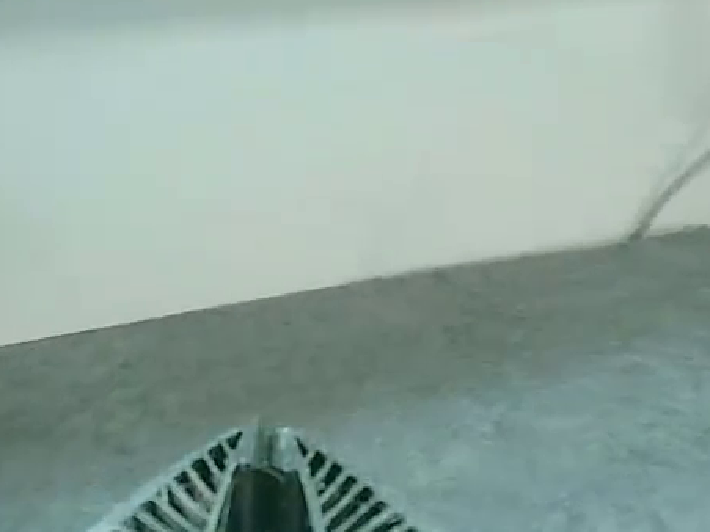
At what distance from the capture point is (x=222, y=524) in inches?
3.99

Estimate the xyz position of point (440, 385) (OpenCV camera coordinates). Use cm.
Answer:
(5.1, 7.1, 42.2)

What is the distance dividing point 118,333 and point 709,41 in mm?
382

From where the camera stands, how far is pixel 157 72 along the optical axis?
334mm

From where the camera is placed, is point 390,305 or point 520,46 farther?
point 390,305

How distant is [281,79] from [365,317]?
16.5 centimetres

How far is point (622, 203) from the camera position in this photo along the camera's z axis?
0.486m

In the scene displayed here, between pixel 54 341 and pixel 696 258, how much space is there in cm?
43.0

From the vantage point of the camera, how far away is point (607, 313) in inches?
18.32

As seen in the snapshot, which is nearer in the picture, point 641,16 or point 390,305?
point 641,16

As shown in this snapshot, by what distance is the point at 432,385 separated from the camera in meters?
0.421

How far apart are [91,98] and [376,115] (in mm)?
144

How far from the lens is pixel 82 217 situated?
0.380 metres

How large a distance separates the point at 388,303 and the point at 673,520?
20.1cm

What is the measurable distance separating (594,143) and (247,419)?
26.5cm

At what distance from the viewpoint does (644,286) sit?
18.98 inches

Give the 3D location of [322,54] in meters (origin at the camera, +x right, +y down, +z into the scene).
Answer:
(-0.016, -0.103, 0.349)

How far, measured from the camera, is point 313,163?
396 mm

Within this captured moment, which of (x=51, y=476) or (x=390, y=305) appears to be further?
(x=390, y=305)

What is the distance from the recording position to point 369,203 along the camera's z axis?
427mm

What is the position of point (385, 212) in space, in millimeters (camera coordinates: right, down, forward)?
(19, -33, 436)
